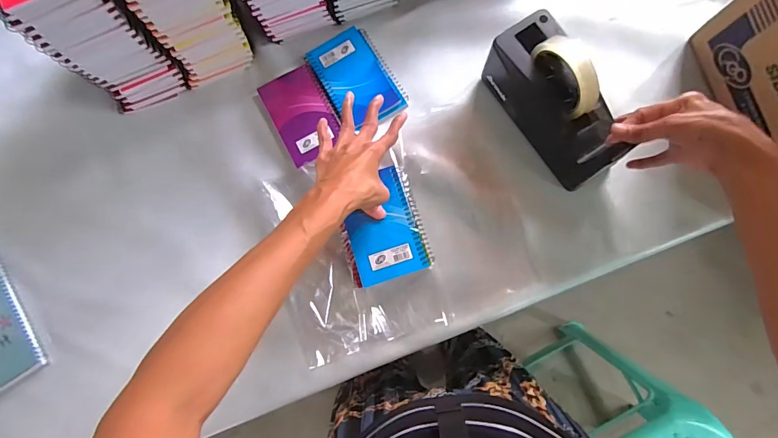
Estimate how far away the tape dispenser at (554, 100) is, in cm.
47.9
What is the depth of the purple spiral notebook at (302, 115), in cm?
55.3
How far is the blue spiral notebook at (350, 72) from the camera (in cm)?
56.1
